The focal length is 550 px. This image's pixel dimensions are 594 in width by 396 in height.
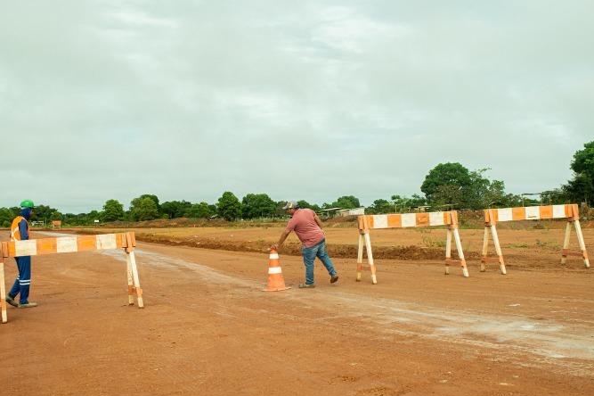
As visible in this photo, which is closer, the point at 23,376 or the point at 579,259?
the point at 23,376

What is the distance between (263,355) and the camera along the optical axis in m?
5.96

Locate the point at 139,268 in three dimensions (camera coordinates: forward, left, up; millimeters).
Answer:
(17334, 4983, -2213)

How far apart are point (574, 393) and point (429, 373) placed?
1.19m

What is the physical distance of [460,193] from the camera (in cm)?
5820

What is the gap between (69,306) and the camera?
33.5ft

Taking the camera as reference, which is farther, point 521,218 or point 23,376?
point 521,218

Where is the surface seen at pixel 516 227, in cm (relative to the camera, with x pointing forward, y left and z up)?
(3252, -1284, -175)

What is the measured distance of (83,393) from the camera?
4.84m

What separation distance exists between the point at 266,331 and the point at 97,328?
8.34 feet

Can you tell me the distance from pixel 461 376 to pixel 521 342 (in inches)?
59.5

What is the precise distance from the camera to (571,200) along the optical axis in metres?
46.5

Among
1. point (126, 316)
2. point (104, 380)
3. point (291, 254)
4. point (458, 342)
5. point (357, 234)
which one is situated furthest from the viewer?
point (357, 234)

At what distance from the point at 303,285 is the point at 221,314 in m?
3.23

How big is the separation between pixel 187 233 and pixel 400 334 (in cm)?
4418

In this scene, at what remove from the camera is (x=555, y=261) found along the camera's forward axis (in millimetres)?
14185

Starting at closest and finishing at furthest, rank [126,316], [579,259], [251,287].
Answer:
[126,316]
[251,287]
[579,259]

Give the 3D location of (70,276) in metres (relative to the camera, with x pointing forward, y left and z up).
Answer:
(16.00, 6.62, -2.28)

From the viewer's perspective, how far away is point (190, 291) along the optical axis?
38.4 ft

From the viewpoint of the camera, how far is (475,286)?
1074 cm

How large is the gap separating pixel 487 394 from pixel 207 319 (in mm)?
4738

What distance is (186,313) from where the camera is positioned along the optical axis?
8907mm
